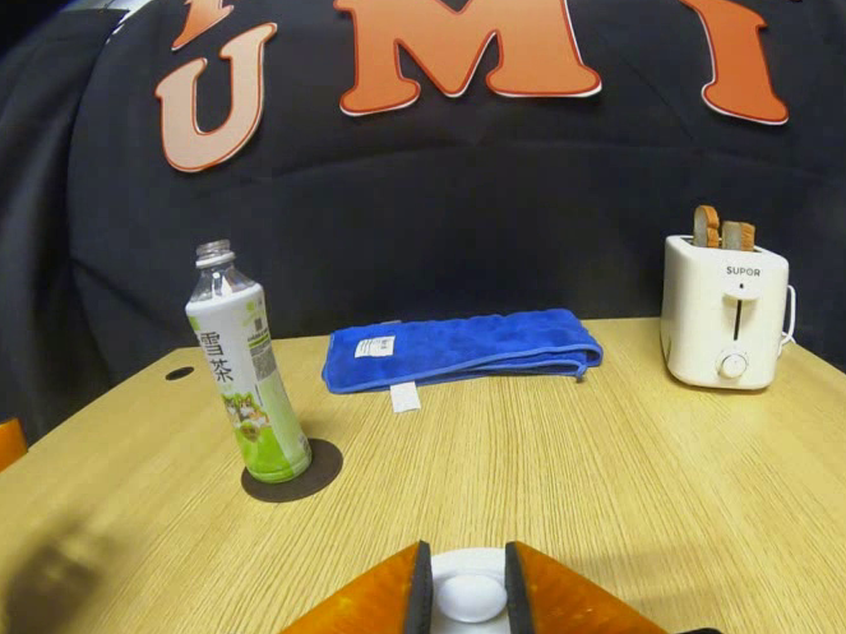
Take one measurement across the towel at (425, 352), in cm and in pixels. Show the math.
True size ≈ 36.3 cm
Edges: (326, 360), (594, 340)
Apparent size = √((594 - 326)² + (360 - 340)²) = 269 px
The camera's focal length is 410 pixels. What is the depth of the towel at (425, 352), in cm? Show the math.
Distance from the camera = focal length · true size / apparent size = 410 · 36.3 / 269 = 55.3 cm
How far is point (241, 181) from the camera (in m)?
0.566
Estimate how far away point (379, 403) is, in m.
0.448
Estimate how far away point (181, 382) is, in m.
0.545
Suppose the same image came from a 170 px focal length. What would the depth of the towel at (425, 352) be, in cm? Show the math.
Distance from the camera = focal length · true size / apparent size = 170 · 36.3 / 269 = 22.9 cm
